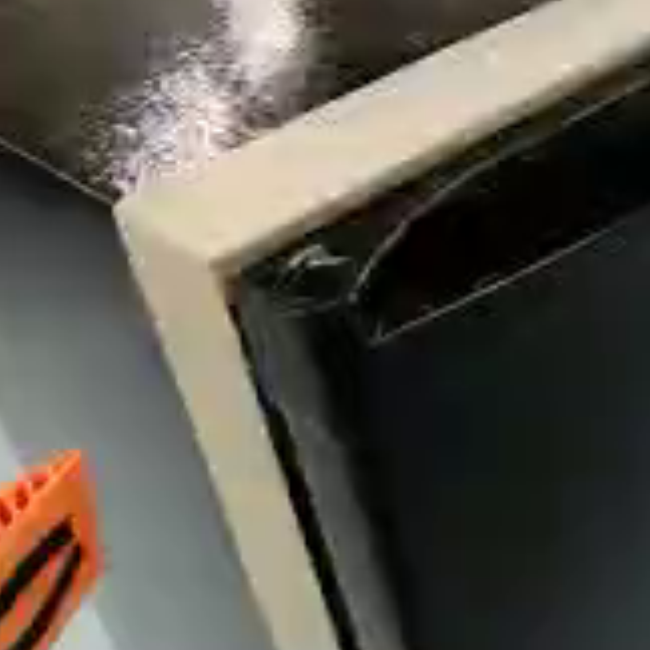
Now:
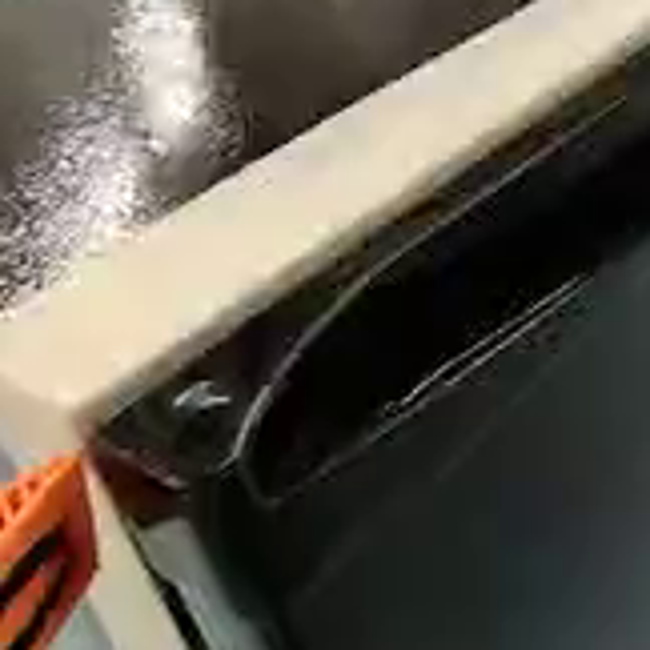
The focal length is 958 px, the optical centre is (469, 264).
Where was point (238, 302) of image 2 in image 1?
[359, 187]
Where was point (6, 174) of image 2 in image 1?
[148, 81]
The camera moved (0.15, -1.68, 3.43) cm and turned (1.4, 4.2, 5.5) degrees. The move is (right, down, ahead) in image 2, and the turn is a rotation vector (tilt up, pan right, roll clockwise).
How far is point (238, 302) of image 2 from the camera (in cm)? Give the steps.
Match in image 1: (359, 187)
Lens distortion: small
Corrected for the turn = (359, 187) rotated by (-1.4, -4.2, -5.5) degrees = (282, 224)
Disparity in y = 224 - 302 = -78 px
Pixels from centre = 224 - 264 = -40 px
Depth = (focal length * move down - pixels from centre * move ahead) / disparity = (958 * (-1.68) - (-40) * 3.43) / (-78) = (-1609.44 - (-137.2)) / (-78) = -1472.24 / (-78) = 18.9 cm
